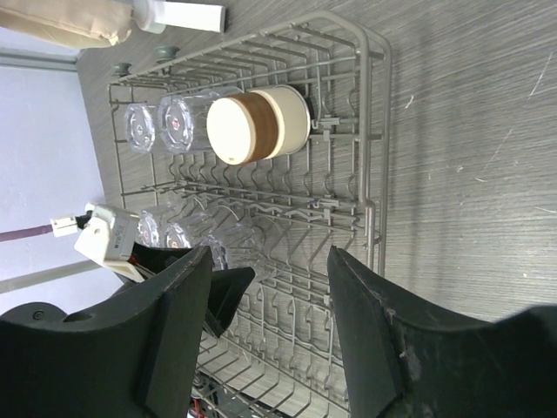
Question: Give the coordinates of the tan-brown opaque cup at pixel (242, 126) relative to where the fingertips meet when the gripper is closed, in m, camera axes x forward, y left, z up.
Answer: (0.165, 0.027, 0.097)

